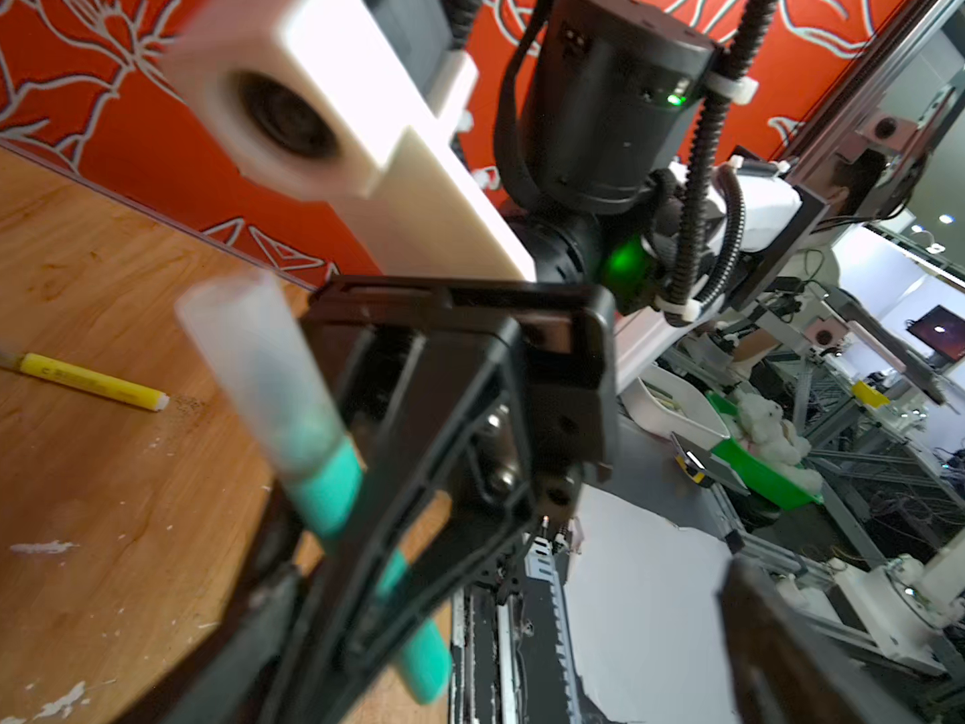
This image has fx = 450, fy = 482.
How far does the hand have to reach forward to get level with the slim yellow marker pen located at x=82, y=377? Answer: 0.252 metres in the pointing direction.
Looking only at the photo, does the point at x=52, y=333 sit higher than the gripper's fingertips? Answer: Yes.
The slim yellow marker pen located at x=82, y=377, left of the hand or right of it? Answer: I'm going with left.
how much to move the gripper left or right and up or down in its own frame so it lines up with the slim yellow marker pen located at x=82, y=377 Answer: It's 0.339 metres left and 0.108 metres down.
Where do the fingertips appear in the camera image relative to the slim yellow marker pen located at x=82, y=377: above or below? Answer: In the camera image, the fingertips are below the slim yellow marker pen located at x=82, y=377.
